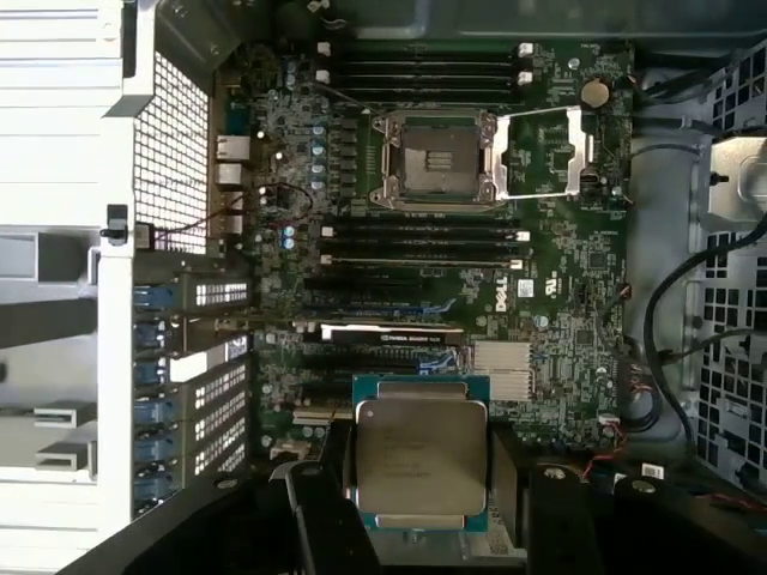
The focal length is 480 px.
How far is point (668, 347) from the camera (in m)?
0.37
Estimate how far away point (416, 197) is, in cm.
36.1
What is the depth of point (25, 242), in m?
0.39
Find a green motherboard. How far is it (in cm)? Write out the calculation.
Pixel: (398, 264)
Endpoints: (243, 251), (624, 241)
Span in pixels = √((624 − 243)² + (251 − 241)²) = 381 px
True span ≈ 29.2 cm
Distance = focal length × true span ÷ span in pixels = 480 × 29.2 ÷ 381 = 36.8 cm
